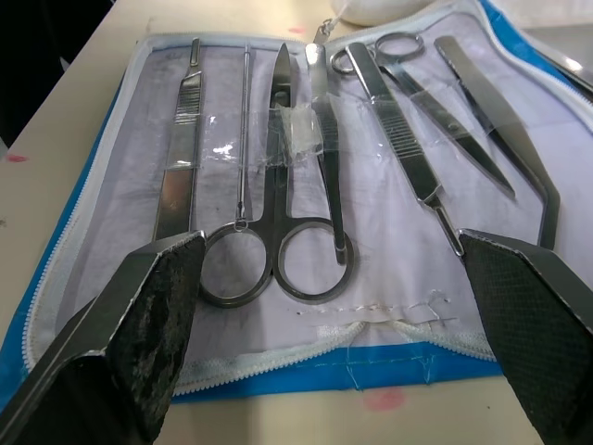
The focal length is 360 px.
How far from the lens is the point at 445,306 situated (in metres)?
0.090

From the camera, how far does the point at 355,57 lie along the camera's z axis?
166 millimetres

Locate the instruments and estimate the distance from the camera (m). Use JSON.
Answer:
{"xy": [332, 175], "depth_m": 0.113}

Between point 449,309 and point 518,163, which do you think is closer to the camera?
point 449,309

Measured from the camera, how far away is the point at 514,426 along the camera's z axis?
0.072 meters

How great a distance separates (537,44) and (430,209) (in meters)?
0.114

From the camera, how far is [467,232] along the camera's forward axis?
9.8 centimetres

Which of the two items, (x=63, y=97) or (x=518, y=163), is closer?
(x=518, y=163)

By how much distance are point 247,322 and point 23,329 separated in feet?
0.168

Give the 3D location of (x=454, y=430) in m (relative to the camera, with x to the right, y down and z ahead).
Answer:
(0.032, 0.043, 0.073)

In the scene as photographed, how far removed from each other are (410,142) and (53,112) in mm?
137

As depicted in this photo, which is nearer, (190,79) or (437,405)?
(437,405)

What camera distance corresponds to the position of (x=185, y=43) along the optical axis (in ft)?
0.550

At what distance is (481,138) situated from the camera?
0.128 meters

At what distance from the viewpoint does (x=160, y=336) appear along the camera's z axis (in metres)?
0.068

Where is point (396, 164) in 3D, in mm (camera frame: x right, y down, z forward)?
(32, -18, 116)

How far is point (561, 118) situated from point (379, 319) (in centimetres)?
9.6

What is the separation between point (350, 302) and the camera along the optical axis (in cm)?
9.2
